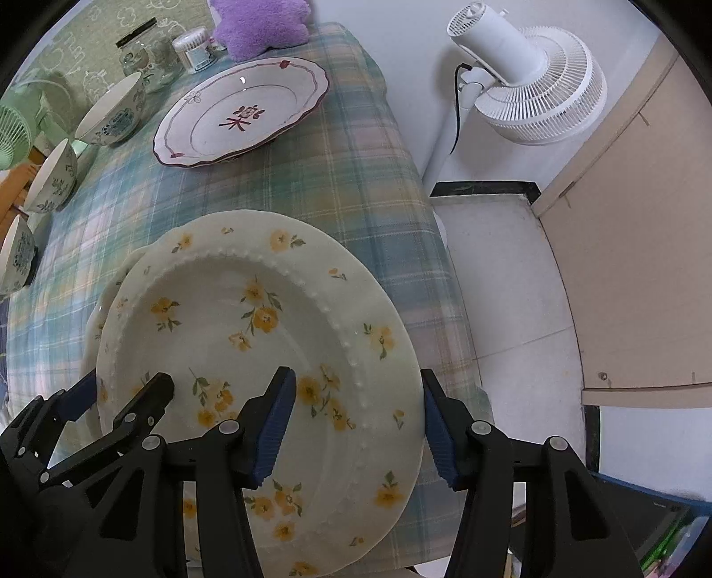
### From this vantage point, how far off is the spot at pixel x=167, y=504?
0.047 m

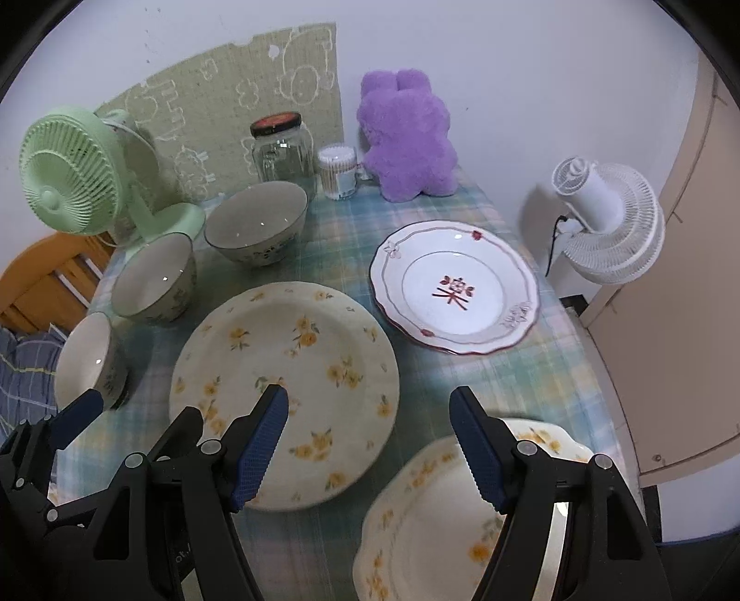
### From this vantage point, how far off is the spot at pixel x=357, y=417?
0.206 m

